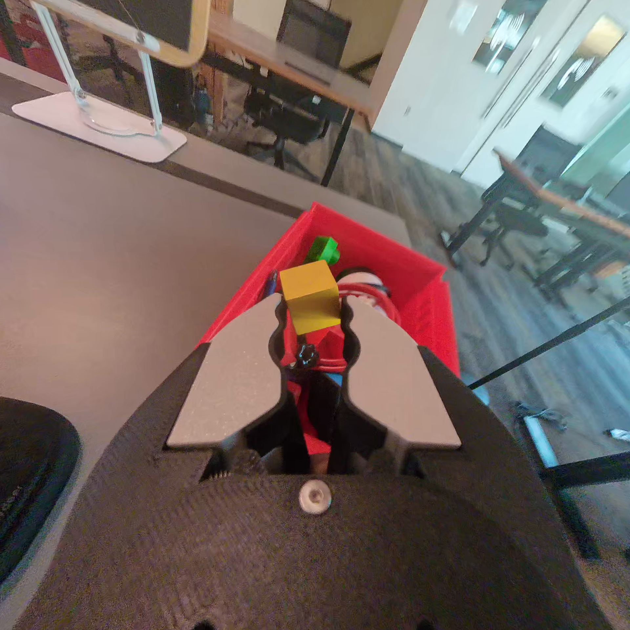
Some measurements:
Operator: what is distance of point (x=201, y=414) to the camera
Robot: Approximately 69 millimetres
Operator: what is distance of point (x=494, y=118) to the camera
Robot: Approximately 3801 millimetres
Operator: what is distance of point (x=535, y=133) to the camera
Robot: Approximately 2126 millimetres
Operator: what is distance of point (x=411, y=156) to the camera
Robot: Approximately 4140 millimetres
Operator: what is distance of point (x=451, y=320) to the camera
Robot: Approximately 304 millimetres
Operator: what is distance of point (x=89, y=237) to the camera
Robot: Approximately 330 millimetres
